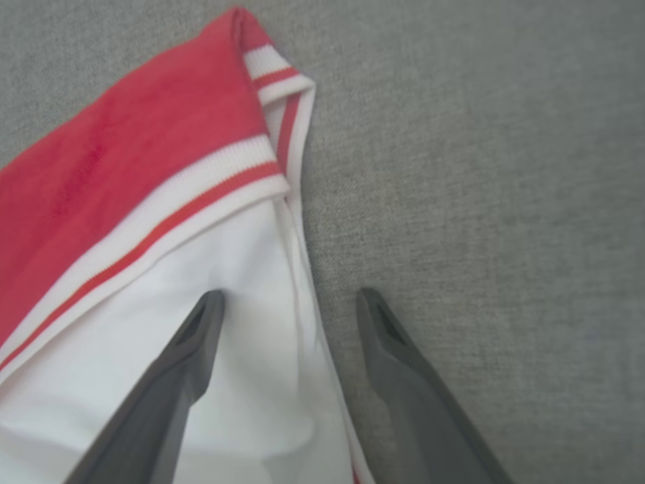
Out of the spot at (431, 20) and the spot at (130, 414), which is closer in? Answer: the spot at (130, 414)
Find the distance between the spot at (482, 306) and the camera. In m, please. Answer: 0.080 m
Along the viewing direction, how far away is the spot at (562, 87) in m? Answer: 0.077 m
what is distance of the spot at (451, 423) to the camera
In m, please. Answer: 0.062 m
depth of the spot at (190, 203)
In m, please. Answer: 0.091 m
